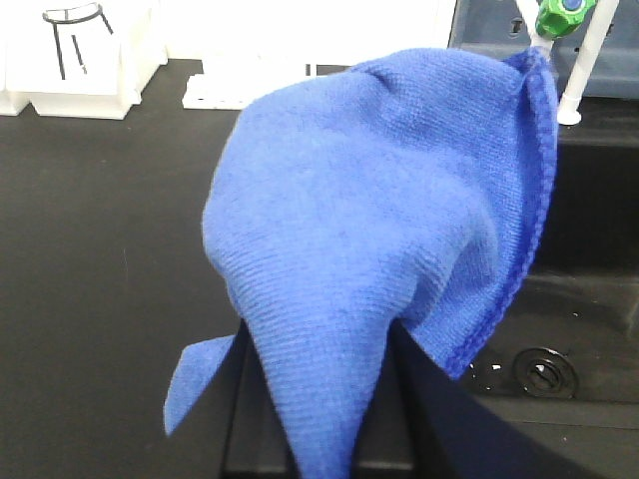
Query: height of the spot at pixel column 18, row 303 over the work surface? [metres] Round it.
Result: Around 0.00 metres.
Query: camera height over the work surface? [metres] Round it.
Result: Around 0.38 metres.
